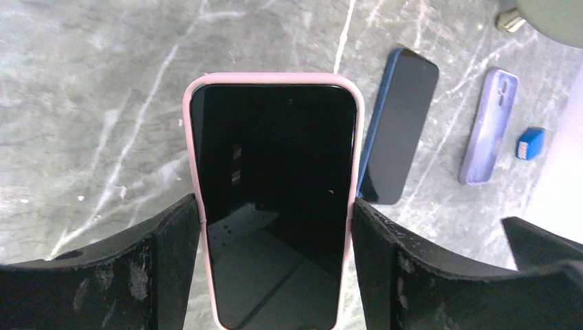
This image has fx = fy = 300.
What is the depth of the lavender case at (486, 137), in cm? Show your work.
Real size ≈ 15.5 cm
Edge pixels: (474, 184), (505, 71)
Size in the image = √((505 − 474)² + (184 − 71)²) = 117 px
Depth = focal length × real size / size in the image = 300 × 15.5 / 117 = 39.7 cm
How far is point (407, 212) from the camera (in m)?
0.348
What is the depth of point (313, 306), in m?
0.163
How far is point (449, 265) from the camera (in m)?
0.067
